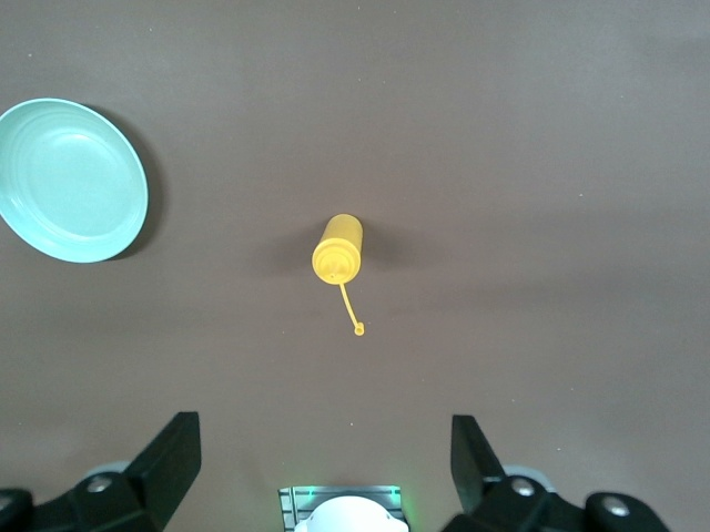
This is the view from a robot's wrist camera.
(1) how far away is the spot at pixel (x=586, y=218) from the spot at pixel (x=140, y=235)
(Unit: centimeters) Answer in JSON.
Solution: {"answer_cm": 58}
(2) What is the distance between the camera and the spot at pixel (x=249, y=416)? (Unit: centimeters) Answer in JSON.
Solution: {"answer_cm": 65}
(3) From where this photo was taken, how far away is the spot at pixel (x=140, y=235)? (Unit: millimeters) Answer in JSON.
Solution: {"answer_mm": 564}
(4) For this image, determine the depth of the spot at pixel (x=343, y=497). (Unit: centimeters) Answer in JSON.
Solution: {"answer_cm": 69}
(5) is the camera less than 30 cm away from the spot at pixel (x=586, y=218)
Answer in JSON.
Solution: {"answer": false}
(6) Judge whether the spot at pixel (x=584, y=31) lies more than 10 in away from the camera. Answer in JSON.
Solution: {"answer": true}
